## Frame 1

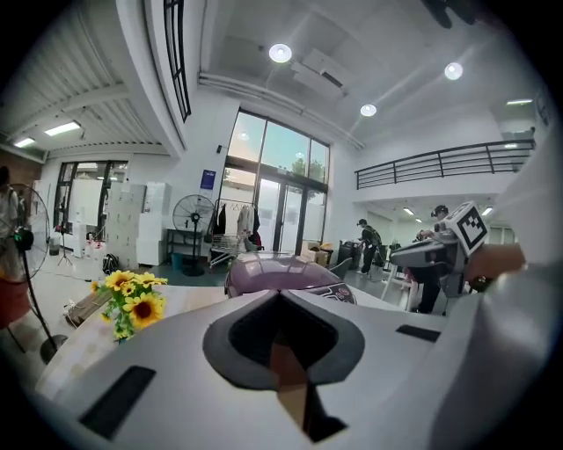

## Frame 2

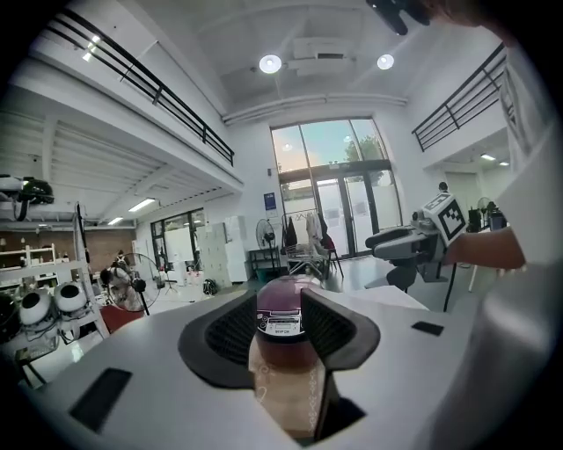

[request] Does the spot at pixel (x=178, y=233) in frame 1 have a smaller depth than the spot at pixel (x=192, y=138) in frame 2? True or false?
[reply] False.
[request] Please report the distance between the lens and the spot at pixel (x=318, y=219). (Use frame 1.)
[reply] 470cm.
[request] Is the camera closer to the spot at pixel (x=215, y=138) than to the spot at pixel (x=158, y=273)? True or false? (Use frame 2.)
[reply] True.
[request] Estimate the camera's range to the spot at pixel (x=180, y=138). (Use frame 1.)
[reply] 213cm.
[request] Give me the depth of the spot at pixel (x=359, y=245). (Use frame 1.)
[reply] 378cm.
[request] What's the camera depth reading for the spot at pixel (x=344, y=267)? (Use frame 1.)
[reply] 125cm.
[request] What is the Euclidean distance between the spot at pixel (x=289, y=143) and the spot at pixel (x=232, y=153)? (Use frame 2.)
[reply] 178cm.
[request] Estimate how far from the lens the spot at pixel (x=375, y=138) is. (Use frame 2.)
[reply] 345cm.
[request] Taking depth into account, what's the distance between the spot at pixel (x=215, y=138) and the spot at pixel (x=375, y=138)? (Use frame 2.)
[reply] 498cm.
